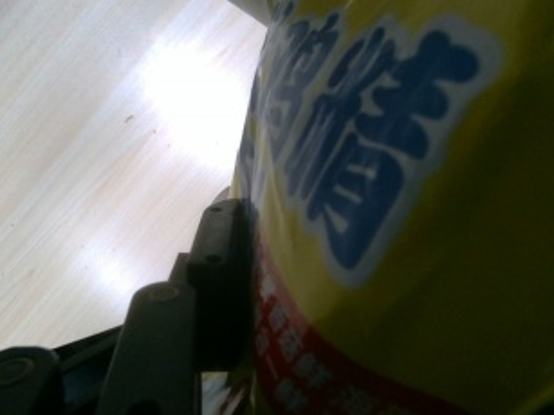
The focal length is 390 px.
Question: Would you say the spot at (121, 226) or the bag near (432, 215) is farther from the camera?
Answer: The spot at (121, 226)

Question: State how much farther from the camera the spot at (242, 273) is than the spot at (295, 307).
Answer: 1.1 in

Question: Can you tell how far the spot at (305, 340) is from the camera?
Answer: 2.4 in

